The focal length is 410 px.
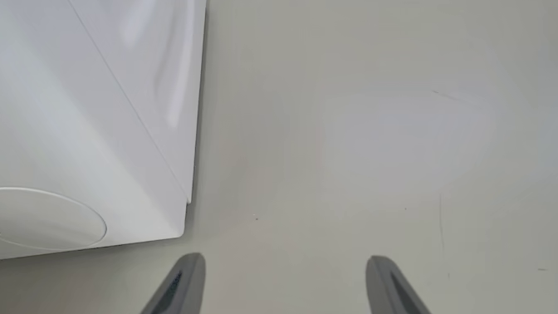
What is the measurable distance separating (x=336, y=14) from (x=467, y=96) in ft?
0.694

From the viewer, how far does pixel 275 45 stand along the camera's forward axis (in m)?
0.540

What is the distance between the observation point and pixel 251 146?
443 millimetres

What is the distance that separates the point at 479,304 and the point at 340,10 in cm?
40.6

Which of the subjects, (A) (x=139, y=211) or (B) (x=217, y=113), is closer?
(A) (x=139, y=211)

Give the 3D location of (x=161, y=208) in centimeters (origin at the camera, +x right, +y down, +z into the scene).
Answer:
(-9.5, 4.3, 32.9)

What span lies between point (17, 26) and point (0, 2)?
1.2 centimetres

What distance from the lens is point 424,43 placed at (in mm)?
491

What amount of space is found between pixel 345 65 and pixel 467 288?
287 millimetres

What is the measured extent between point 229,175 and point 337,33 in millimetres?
240

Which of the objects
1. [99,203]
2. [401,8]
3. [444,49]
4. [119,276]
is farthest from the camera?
[401,8]

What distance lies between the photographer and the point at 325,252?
35.1 cm

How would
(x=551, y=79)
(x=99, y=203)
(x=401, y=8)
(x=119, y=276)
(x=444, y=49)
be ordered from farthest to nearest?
(x=401, y=8) → (x=444, y=49) → (x=551, y=79) → (x=119, y=276) → (x=99, y=203)

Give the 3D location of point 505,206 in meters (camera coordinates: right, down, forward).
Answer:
(0.194, 0.043, 0.348)

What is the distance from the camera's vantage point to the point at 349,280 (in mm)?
332

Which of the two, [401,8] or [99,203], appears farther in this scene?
[401,8]

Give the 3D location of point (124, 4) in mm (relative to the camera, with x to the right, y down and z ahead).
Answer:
(-116, -114, 317)

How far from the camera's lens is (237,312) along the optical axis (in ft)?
1.086

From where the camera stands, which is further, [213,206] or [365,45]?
[365,45]

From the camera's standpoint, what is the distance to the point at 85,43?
0.252 m

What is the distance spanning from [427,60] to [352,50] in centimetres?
8.7

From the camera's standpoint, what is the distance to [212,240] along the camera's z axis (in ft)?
1.242

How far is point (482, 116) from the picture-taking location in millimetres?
411
